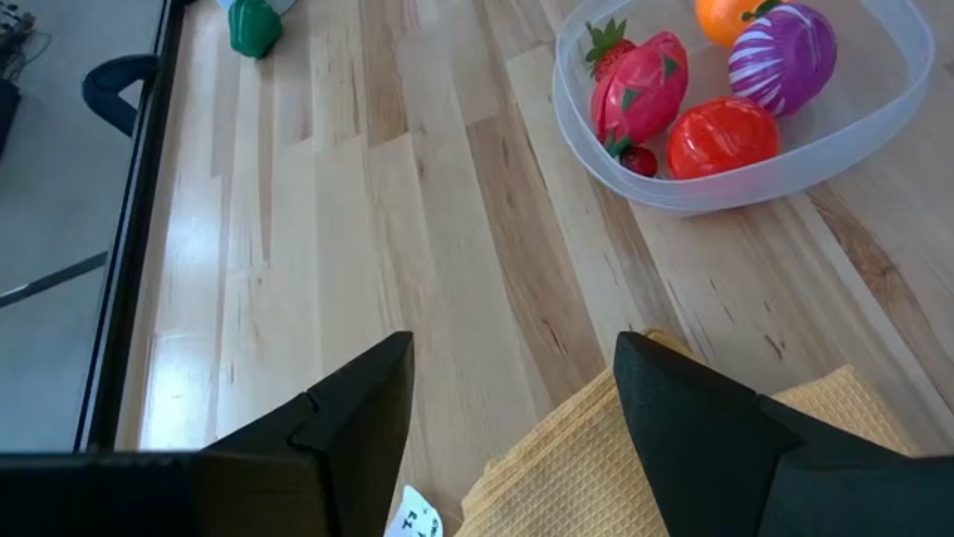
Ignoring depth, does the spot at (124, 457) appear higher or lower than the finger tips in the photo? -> lower
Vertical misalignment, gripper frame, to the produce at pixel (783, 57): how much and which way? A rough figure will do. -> 8 centimeters up
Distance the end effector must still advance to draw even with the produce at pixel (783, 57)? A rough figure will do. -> 17 centimeters
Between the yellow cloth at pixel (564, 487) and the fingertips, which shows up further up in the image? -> the fingertips
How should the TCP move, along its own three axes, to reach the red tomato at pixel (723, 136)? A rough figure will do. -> 12 centimeters to the right / 4 centimeters up / 16 centimeters forward
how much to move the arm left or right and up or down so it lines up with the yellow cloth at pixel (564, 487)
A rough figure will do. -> 3 centimeters to the right / 11 centimeters down
